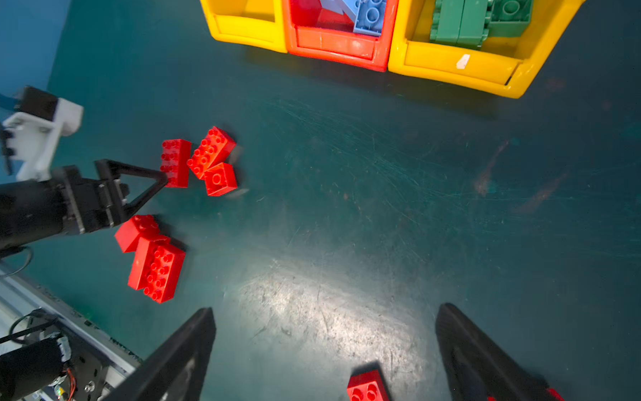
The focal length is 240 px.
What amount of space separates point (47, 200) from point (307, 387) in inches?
12.39

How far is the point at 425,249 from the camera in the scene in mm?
250

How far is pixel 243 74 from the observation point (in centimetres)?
32.5

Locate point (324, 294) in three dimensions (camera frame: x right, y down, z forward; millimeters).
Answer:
(5, 97, 277)

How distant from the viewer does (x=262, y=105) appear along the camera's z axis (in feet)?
1.03

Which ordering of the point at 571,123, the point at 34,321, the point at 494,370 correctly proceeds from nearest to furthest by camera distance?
the point at 494,370 < the point at 571,123 < the point at 34,321

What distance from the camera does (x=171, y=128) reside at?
1.175 ft

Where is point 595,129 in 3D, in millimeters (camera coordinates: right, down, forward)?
(242, -59, 214)

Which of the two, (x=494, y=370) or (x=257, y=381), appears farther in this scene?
(x=257, y=381)

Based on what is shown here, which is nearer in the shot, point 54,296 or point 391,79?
point 391,79

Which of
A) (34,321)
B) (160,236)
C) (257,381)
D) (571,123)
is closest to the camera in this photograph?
(571,123)

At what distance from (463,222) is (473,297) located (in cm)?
6.6

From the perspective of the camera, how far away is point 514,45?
0.23 meters

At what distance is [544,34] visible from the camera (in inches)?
7.01

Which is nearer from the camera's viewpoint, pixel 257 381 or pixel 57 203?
pixel 57 203

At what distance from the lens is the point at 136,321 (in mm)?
358

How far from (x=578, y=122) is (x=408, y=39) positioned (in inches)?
6.62

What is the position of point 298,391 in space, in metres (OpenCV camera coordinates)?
(-0.026, 0.199, 0.282)

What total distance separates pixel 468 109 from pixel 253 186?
0.841 ft

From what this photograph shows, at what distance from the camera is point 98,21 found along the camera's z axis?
0.43 meters

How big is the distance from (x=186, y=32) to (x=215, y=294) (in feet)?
1.23

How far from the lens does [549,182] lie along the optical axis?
0.22m

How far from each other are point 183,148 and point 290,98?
16.5cm
